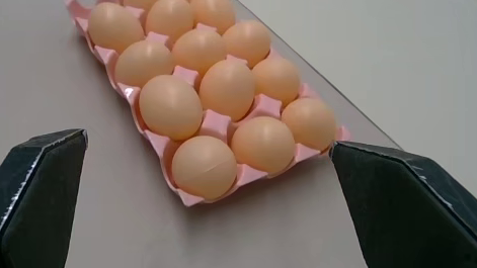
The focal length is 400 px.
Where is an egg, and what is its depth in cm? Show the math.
Position in the image: (205, 168)
Endpoints: (173, 156), (235, 176)
Size in pixels = √((235 − 173)² + (176 − 156)²) = 65 px
Physical size ≈ 3.9 cm
Depth = focal length × physical size ÷ size in pixels = 400 × 3.9 ÷ 65 = 24.0 cm
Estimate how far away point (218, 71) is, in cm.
28.6
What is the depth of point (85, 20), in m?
0.34
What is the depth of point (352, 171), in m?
0.09
